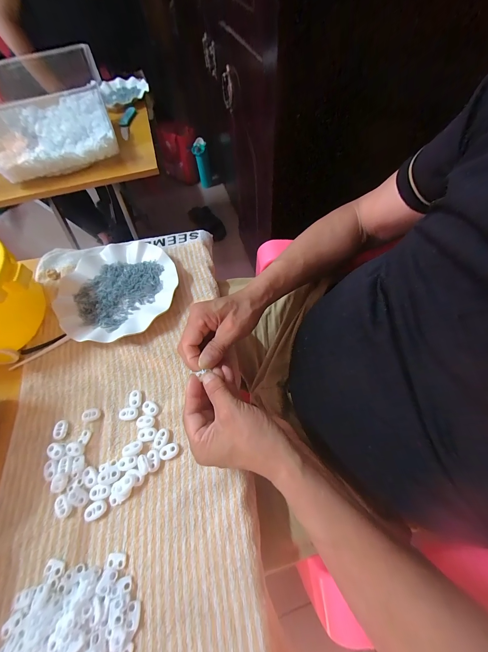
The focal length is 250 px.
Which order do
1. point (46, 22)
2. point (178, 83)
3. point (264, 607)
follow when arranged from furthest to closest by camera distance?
1. point (178, 83)
2. point (46, 22)
3. point (264, 607)

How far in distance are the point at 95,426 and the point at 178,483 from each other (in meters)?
0.127

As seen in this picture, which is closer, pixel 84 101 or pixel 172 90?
pixel 84 101

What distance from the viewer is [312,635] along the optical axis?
22.27 inches

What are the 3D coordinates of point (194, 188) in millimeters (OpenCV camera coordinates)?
(-248, -685, 1239)

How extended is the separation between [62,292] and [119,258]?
102 mm

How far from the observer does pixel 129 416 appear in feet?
1.014

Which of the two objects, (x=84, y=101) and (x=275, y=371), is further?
(x=84, y=101)

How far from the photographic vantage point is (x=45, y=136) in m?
0.644

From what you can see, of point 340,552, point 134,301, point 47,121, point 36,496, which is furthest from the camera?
point 47,121

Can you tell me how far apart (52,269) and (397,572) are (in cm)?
57.8

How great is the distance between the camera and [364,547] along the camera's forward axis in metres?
0.190

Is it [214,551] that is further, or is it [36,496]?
[36,496]

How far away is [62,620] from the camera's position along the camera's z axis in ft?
0.715

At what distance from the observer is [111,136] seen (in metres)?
0.564

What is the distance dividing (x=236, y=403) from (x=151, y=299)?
0.779 ft

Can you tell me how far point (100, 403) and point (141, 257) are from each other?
0.240 meters

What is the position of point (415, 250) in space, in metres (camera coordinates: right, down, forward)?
(0.159, -0.070, 0.230)

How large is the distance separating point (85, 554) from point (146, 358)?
0.210 meters

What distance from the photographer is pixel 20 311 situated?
330 mm

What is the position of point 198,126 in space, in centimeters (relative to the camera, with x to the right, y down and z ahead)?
(-20.8, -90.7, 113.3)

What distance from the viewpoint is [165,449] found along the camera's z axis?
0.953 ft

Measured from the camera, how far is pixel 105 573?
0.241m
